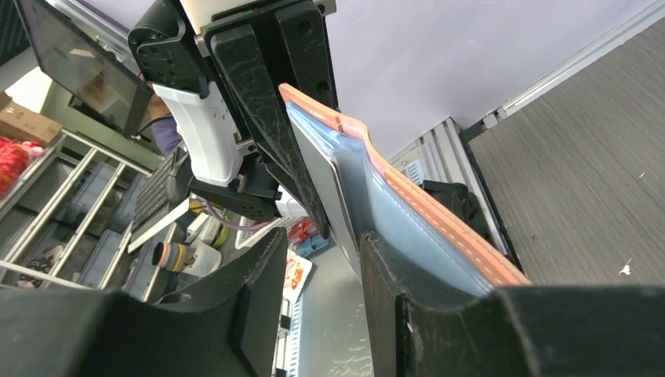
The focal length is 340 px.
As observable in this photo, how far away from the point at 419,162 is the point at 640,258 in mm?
406

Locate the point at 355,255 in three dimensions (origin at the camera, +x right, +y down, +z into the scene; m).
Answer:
(0.013, 0.030, 0.163)

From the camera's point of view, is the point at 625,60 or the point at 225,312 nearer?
the point at 225,312

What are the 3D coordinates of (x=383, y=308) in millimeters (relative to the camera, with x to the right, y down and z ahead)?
(13, 28, 83)

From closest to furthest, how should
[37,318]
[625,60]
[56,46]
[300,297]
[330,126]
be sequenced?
[37,318] → [330,126] → [625,60] → [56,46] → [300,297]

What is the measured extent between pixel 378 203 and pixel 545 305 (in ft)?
0.298

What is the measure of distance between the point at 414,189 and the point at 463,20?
589mm

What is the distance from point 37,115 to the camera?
3357mm

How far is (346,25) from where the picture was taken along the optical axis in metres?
0.582

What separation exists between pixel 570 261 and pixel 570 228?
46 millimetres

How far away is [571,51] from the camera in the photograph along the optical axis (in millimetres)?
610

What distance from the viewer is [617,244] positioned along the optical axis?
15.28 inches

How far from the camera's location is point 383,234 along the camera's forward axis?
0.129 meters

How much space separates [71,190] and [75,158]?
1.409 feet

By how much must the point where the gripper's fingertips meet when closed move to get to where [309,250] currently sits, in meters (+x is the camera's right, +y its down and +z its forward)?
(-0.044, 0.126, 0.690)

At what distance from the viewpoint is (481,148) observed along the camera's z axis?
2.011 ft

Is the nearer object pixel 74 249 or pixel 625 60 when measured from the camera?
pixel 625 60

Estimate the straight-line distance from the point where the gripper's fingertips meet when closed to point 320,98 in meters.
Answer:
0.081

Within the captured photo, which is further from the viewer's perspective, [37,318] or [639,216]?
[639,216]

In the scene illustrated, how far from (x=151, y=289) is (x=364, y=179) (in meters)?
3.831

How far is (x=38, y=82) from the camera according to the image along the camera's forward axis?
364.3 cm

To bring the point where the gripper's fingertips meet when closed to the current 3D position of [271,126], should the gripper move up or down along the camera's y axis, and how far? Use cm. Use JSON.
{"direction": "up", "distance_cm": 5.4}

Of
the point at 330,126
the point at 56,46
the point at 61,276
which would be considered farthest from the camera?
the point at 61,276

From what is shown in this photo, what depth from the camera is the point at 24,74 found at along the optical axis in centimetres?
358.7

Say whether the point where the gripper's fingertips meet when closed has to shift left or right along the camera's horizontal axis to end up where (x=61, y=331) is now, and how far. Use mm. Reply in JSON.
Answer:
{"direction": "left", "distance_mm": 22}

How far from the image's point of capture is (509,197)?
522 millimetres

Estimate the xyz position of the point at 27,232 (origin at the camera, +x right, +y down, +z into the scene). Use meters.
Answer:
(-2.725, 0.355, 3.034)
